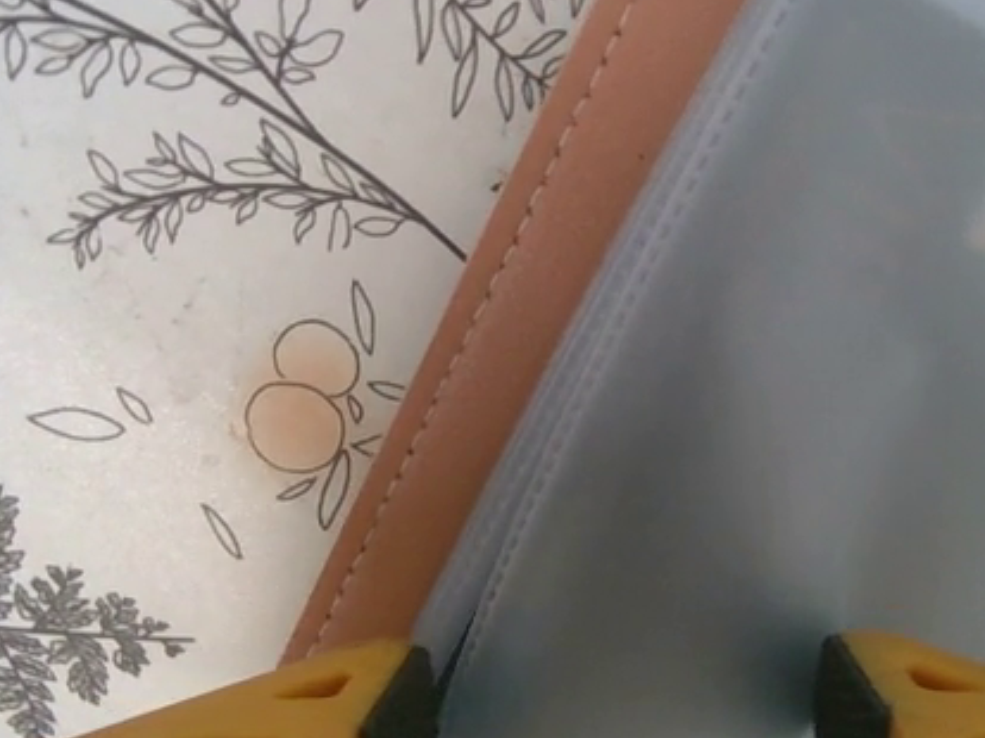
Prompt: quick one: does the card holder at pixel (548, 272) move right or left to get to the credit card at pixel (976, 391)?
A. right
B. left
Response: A. right

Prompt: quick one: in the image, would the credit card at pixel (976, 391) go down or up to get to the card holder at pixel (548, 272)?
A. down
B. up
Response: B. up

